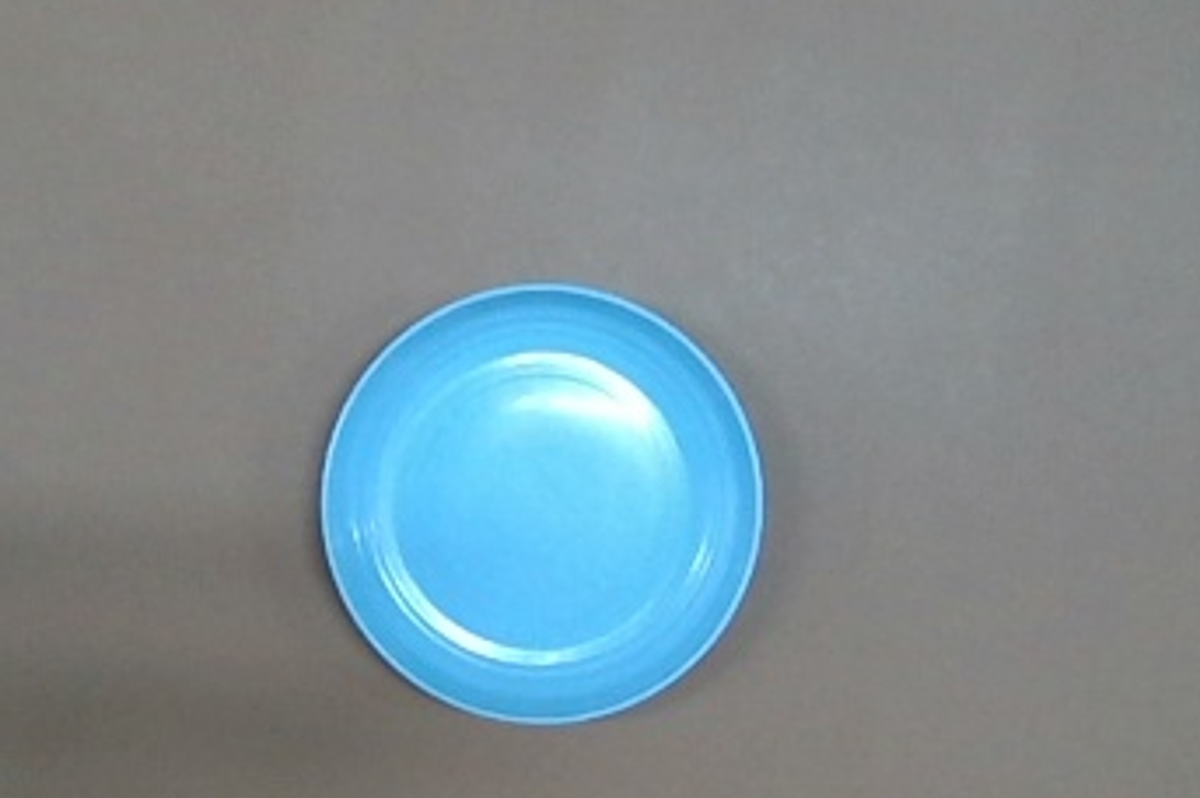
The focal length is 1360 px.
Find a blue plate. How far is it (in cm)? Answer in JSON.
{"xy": [544, 484], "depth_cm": 62.1}
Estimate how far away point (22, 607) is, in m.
0.633
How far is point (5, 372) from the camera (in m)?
0.625
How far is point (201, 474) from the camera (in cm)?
62.7
